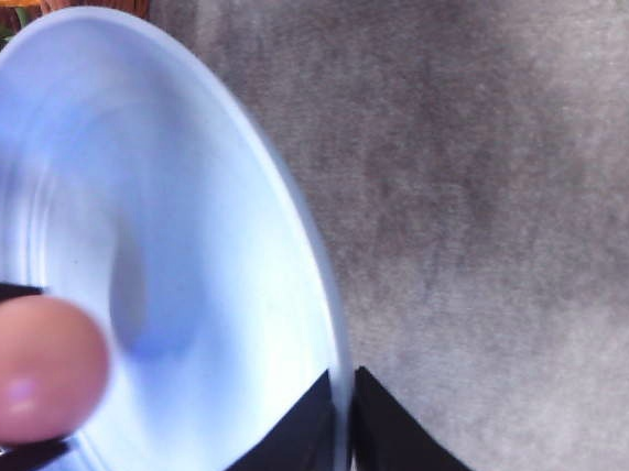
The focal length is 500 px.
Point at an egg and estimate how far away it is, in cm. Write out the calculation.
Location: (44, 351)
Endpoints: (45, 296), (45, 439)
Apparent size = 439 − 296 = 143 px
Physical size ≈ 4.8 cm
Depth = focal length × physical size / apparent size = 500 × 4.8 / 143 = 16.8 cm
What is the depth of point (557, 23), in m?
0.151
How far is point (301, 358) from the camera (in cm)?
13.7
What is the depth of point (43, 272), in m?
0.199
